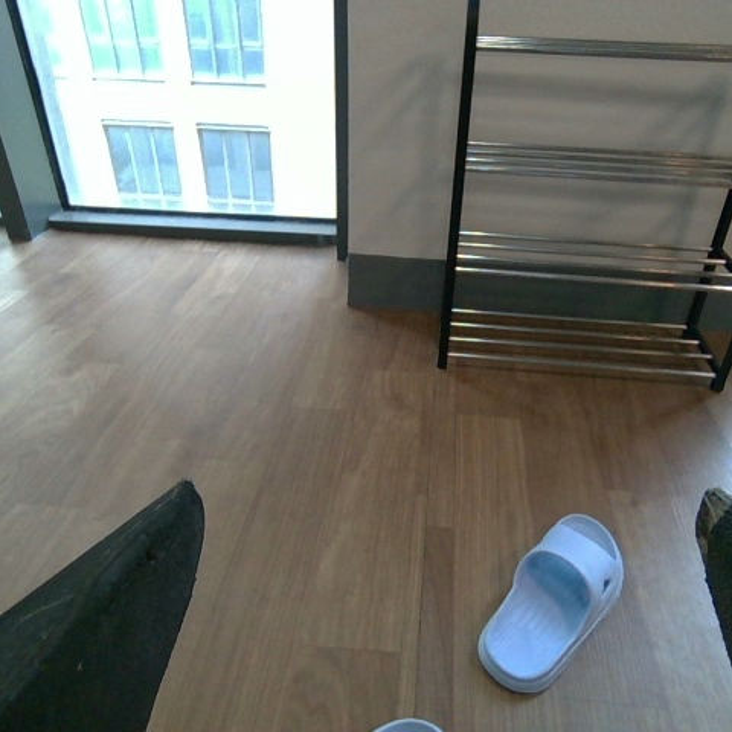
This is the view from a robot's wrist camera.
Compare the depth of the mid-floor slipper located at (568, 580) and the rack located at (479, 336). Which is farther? the rack
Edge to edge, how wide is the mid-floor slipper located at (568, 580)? 9.4 centimetres
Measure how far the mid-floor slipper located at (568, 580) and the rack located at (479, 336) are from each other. 62.2 centimetres
